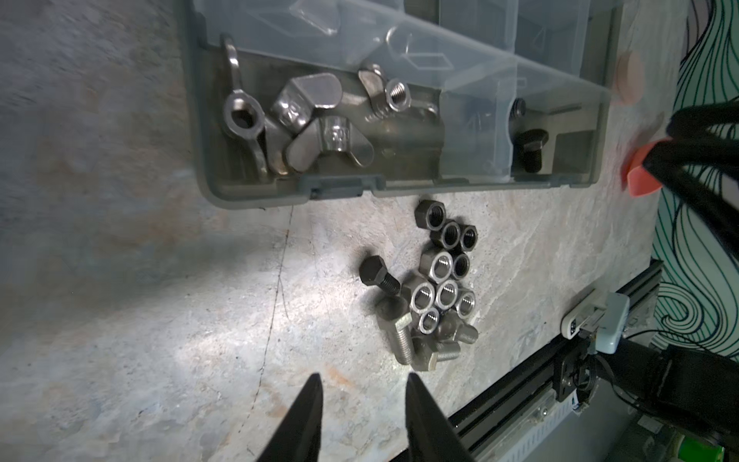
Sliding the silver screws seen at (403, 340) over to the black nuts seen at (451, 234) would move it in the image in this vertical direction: up.
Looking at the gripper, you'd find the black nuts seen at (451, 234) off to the right in this shot.
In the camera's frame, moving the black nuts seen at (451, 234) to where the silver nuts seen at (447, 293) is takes 1 mm to the left, 46 mm down and 8 mm forward.
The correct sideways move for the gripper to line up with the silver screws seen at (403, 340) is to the right.
